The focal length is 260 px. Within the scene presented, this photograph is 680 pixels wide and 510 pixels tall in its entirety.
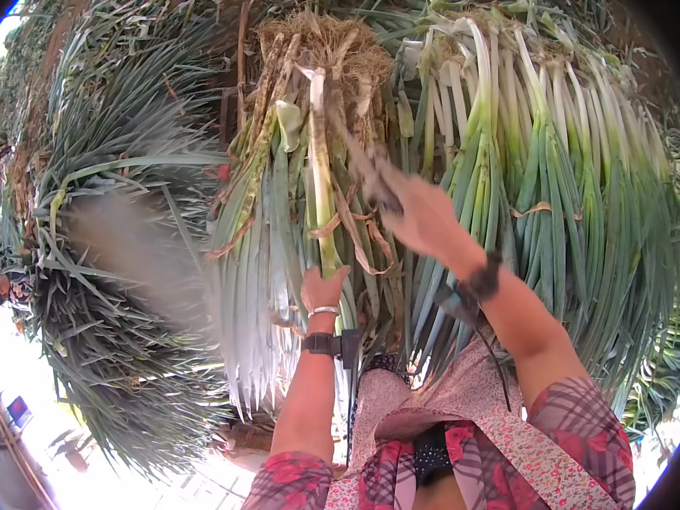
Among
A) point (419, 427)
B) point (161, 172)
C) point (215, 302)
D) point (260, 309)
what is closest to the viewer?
point (419, 427)

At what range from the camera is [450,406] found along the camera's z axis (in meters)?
0.416

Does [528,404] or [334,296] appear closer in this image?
[528,404]

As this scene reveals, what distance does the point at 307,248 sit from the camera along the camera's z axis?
54.8 centimetres

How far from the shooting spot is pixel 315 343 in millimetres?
397

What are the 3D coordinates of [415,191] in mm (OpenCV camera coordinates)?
(94, -78, 310)

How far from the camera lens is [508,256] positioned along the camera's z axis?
17.97 inches

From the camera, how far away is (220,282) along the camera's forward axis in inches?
19.40

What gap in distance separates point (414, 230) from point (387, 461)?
0.273m

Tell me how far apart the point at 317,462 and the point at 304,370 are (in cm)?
15.5

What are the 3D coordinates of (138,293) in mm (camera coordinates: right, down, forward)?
(-687, 128, 695)

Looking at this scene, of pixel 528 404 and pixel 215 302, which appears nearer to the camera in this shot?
pixel 528 404

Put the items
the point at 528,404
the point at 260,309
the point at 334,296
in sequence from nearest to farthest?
the point at 528,404, the point at 334,296, the point at 260,309

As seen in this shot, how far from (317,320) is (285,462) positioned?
24.1 centimetres

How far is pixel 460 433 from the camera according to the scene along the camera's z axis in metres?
0.224

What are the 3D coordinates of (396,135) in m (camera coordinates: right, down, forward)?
(0.136, -0.281, 0.565)

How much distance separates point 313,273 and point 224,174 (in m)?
0.387

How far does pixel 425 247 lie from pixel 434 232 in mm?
21

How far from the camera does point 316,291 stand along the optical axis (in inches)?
17.78

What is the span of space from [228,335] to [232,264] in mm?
175

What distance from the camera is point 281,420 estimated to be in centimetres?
31.2

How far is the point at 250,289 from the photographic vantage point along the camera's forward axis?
1.745 ft

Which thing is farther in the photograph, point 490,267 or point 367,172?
point 367,172
